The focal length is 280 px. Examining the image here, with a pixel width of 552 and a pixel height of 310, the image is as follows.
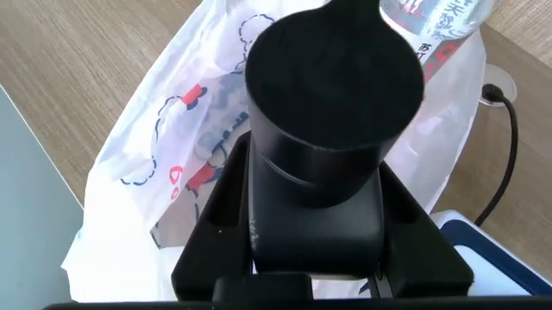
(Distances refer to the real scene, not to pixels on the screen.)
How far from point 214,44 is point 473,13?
190 mm

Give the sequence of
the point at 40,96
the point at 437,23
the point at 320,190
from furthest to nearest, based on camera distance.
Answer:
the point at 40,96, the point at 437,23, the point at 320,190

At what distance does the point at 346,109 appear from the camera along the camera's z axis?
0.049m

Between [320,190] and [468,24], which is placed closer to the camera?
[320,190]

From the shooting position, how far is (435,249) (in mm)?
74

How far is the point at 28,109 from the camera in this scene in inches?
10.80

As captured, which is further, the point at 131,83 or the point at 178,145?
the point at 131,83

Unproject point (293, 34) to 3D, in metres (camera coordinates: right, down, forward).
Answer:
(0.004, -0.023, 0.055)

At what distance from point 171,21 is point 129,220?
0.270 m

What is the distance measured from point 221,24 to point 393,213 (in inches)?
8.96

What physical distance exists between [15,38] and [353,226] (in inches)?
15.97

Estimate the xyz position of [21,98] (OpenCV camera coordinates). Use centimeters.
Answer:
(-25.3, -5.5, 27.8)

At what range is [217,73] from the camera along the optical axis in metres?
0.266

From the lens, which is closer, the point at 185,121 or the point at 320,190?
the point at 320,190

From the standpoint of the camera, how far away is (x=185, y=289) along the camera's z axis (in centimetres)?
6.6

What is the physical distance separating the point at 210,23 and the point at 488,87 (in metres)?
0.311

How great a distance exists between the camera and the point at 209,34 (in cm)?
24.5

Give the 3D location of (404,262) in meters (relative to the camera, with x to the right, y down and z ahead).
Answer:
(0.033, 0.028, 0.071)

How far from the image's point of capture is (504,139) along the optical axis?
29.4cm

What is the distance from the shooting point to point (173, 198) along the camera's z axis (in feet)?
0.736

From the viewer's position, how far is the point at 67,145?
26.3 cm

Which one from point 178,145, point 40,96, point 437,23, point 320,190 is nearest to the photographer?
point 320,190

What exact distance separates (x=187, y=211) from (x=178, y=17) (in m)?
0.230
